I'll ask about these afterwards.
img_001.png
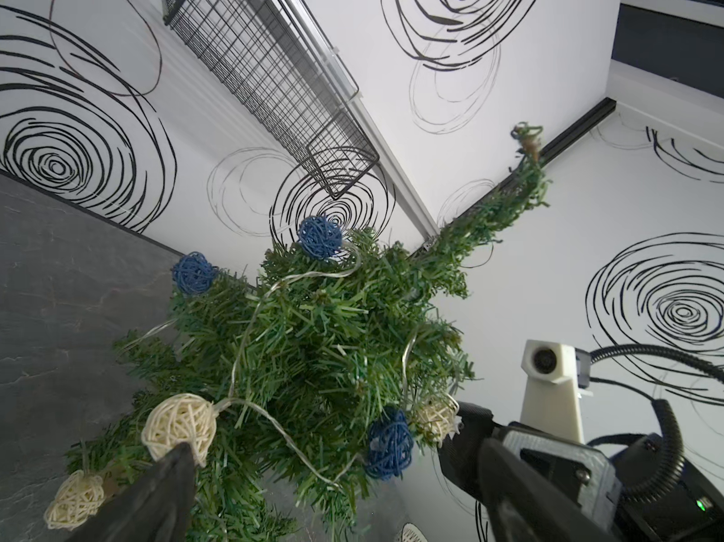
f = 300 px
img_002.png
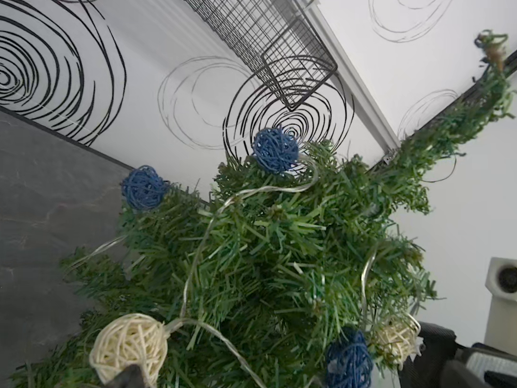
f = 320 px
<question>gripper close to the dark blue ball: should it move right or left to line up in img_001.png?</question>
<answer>left</answer>
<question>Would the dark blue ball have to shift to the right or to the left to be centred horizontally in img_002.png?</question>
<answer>right</answer>
